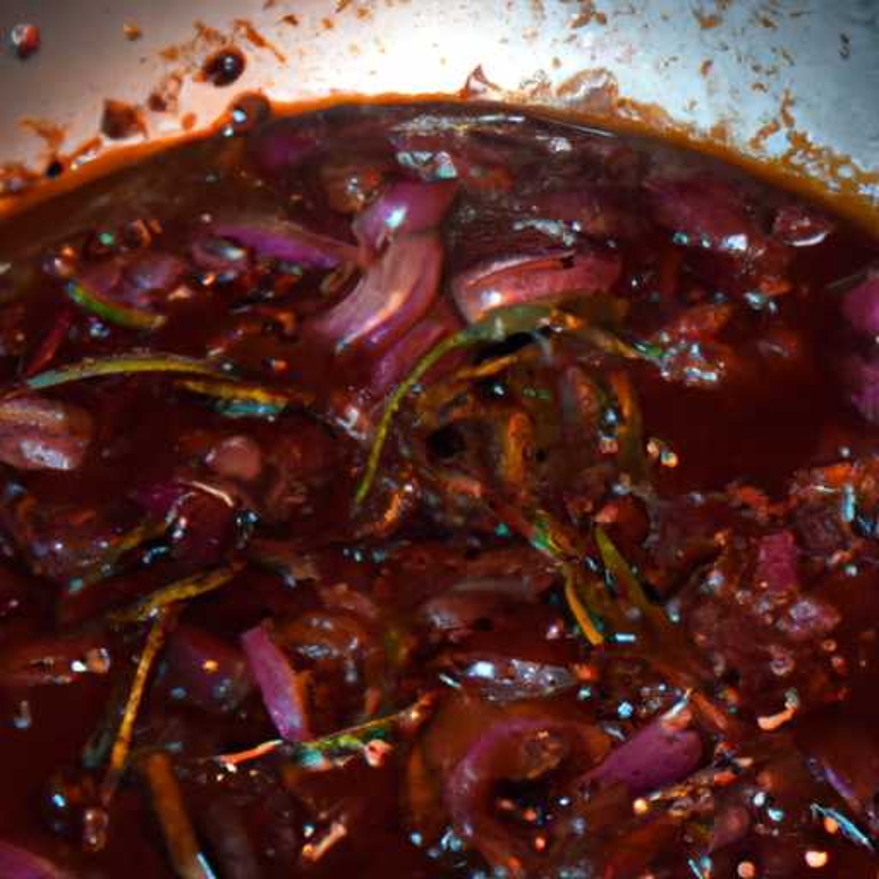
As the crow flies, the caramelized onion slice at (533, 280) to pixel (333, 177) is 5 cm.
Looking through the camera, the sliced red onion at (392, 268) is about 26 cm away.
The depth of the caramelized onion slice at (533, 280) is 26 cm.
In the real scene, the green leafy herb at (124, 368) and the sliced red onion at (392, 268) are separated by 6 cm, point to point.
From the viewpoint of this photo, the green leafy herb at (124, 368) is 26 cm away.
From the lens, pixel (855, 381) is about 27 cm away.
distance from pixel (855, 381) to pixel (418, 581) is roughly 10 cm
